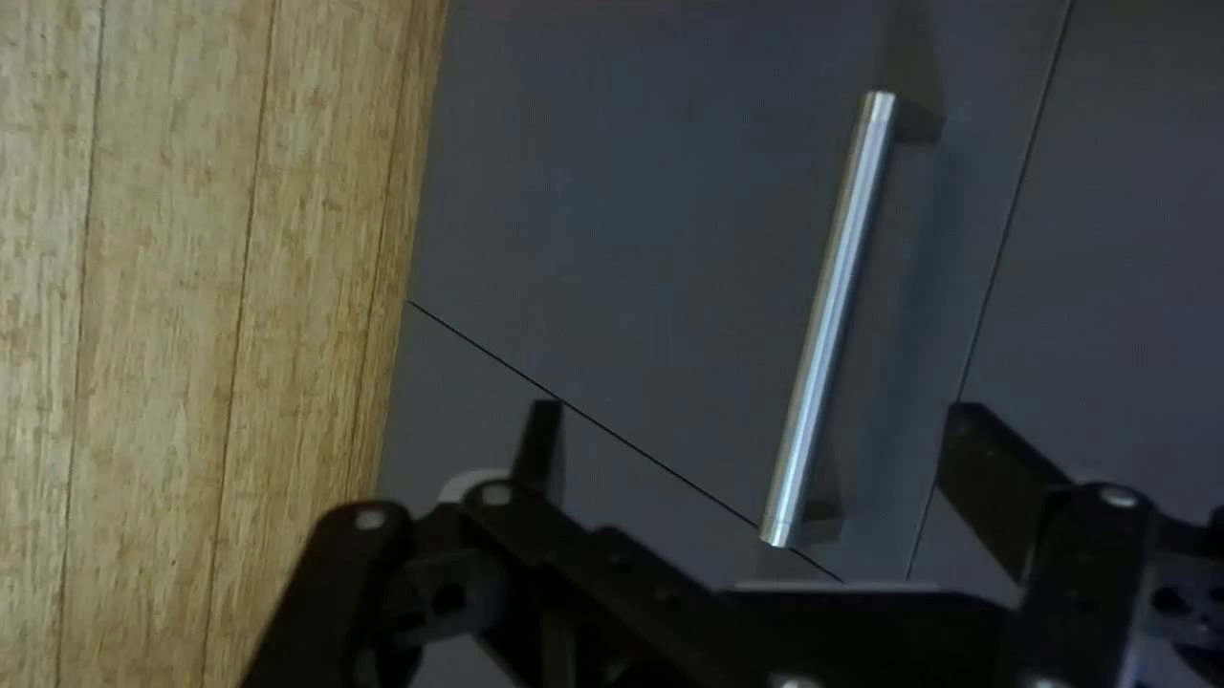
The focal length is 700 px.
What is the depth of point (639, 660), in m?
0.08
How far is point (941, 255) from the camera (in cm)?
25.9
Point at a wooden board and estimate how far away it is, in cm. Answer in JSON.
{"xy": [185, 49], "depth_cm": 67.6}
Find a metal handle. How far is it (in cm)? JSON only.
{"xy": [877, 111], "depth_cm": 24.5}
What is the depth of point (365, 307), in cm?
83.0
